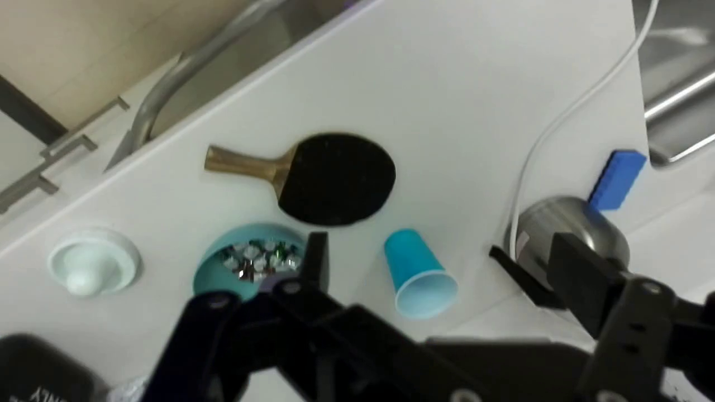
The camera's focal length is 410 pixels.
The camera sees the sink near (682, 94) at a depth of six hundred forty-four millimetres.
The camera's distance to the surface at (532, 128) comes out to five hundred sixty-two millimetres.
When the surface at (591, 373) and the surface at (297, 175) are compared by distance to the camera, the closer is the surface at (591, 373).
From the lens, the surface at (337, 148) is about five hundred one millimetres away.
